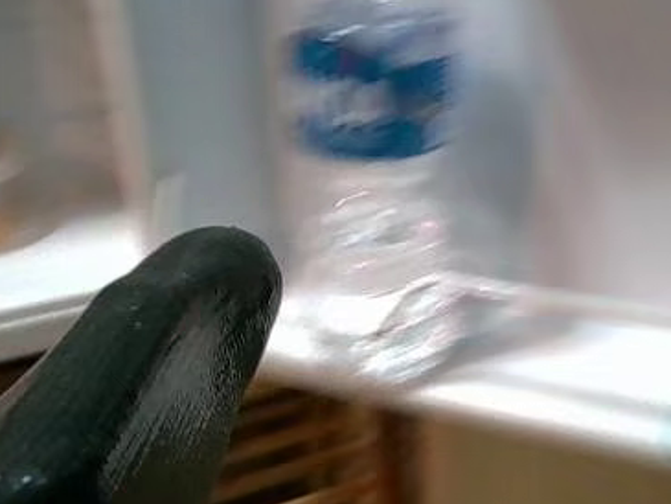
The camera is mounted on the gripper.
From this vantage point, how far off is the spot at pixel [206, 240]?

3.6 inches

Can you tell if the spot at pixel [252, 271] is more than 6.7 inches away from the camera? (Y/N)

N

Any idea how far the spot at pixel [563, 83] is from the spot at pixel [210, 322]?

10.4 inches

I'd like to know which is nearer the camera: the spot at pixel [341, 126] or the spot at pixel [554, 162].

The spot at pixel [341, 126]

